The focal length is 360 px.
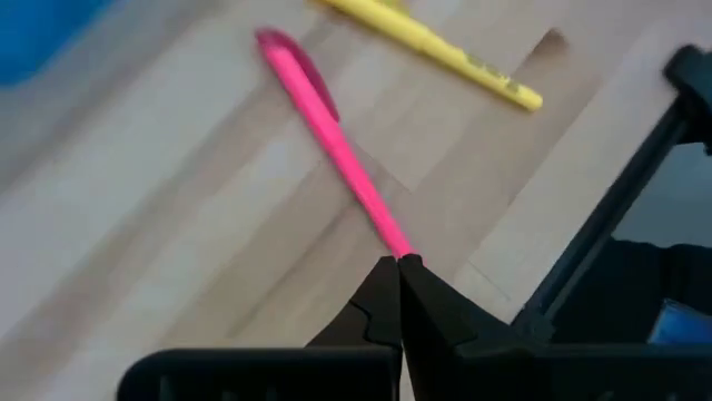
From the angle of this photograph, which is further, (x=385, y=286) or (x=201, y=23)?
(x=201, y=23)

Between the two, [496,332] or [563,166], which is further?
[563,166]

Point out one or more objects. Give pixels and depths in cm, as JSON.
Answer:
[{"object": "black frame rail", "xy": [601, 240], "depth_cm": 21.9}, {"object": "pink pen", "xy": [334, 139], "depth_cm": 17.6}]

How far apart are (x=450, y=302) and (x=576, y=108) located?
0.644 feet

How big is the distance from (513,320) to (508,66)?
14.5 centimetres

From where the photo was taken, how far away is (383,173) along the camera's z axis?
187mm

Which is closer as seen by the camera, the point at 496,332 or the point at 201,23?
the point at 496,332

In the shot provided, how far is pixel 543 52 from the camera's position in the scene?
211 mm

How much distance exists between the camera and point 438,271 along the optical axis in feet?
0.635

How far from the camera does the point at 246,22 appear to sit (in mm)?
172

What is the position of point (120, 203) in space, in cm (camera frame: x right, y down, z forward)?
(-10.6, -0.1, 15.9)

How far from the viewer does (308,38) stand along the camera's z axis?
17.9cm

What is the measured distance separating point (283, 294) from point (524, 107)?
0.551 feet

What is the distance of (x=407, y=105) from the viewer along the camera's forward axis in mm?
191

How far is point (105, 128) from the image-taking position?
6.20 inches

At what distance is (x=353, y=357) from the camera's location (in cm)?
3.6

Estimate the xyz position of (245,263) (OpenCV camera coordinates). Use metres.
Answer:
(-0.054, 0.028, 0.171)

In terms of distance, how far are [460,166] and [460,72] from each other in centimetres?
5.1
